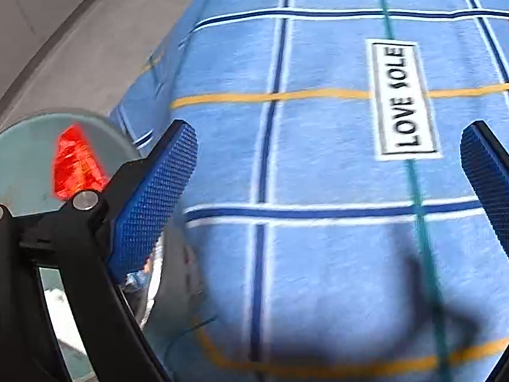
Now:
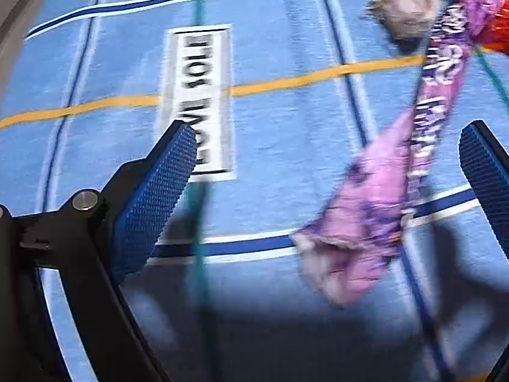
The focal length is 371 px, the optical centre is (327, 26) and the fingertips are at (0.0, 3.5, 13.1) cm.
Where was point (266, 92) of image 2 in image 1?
[455, 97]
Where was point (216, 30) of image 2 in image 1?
[406, 45]
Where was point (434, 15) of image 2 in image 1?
out of view
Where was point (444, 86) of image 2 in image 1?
out of view
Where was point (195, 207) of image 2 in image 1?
[414, 177]
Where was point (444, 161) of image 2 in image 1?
out of view
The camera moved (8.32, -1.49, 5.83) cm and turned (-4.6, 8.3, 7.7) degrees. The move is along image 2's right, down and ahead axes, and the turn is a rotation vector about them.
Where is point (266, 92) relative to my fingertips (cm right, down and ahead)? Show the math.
Same point in image 1: (455, 97)
Lens distortion: too large to triangulate
Depth by eye ≈ 17.9 cm
Right of the camera = (x - centre x) · depth / focal length = (266 - 327) · 17.9 / 371 = -2.9 cm
Down from the camera = (y - centre y) · depth / focal length = (92 - 26) · 17.9 / 371 = 3.2 cm
Offset = (right, down, depth) - fingertips = (-2.9, 3.2, 17.9) - (0.0, 3.5, 13.1) = (-2.9, -0.3, 4.8) cm
If I closed now, would that point be between the fingertips? no
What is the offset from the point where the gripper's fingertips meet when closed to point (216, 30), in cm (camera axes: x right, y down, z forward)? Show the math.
Same point in image 1: (406, 45)
Lens distortion: small
Corrected for the turn = (406, 45) rotated by (4.6, -8.3, -7.7) degrees = (351, 8)
Parallax in x = 351 - 216 = 135 px
Pixels from centre = 351 - 327 = 24 px
Depth = (focal length · move right - pixels from centre · move ahead) / parallax = (371 · 8.32 - 24 · 5.83) / 135 = (3086.72 - 139.92) / 135 = 2946.8 / 135 = 21.8 cm
Right of the camera ≈ -6.7 cm
Down from the camera ≈ 0.2 cm
Offset = (right, down, depth) - fingertips = (-6.7, 0.2, 21.8) - (0.0, 3.5, 13.1) = (-6.7, -3.3, 8.7) cm
If I closed now, would that point be between the fingertips? no
